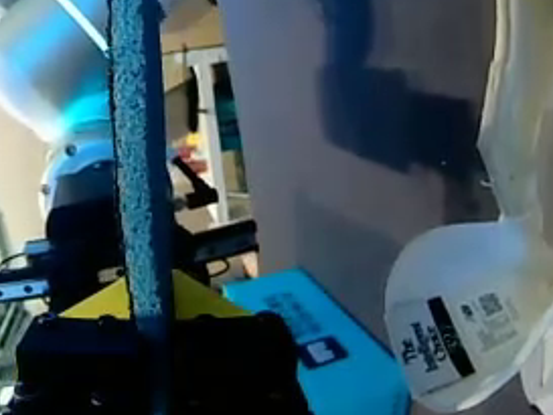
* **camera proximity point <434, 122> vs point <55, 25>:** Point <55, 25>.
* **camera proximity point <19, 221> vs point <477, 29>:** Point <477, 29>.
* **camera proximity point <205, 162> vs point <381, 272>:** Point <381, 272>.
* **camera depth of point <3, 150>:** 199 cm.
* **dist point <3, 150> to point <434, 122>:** 232 cm.
